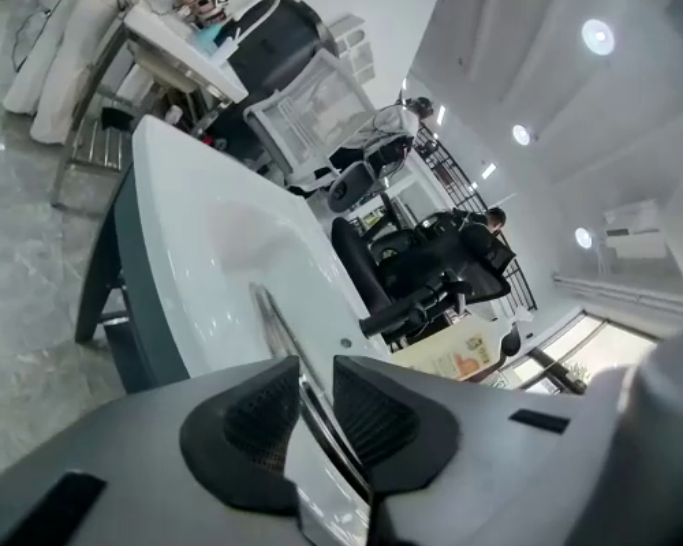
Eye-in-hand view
Along the camera's viewing axis, the spot at pixel (x=420, y=275) is 1088 mm out.
Along the camera's viewing axis, the spot at pixel (x=223, y=145) is 1028 mm out.
Along the camera's viewing axis, the spot at pixel (x=444, y=230) is 1216 mm out.
Along the camera's viewing axis, the spot at pixel (x=374, y=75) is 2297 mm out.
Along the camera's viewing axis, the spot at pixel (x=414, y=213) is 5510 mm out.
Along the camera's viewing axis, the spot at pixel (x=204, y=354) is 118 mm out.
The estimated depth of the spot at pixel (x=211, y=79) from the camera is 407 mm.
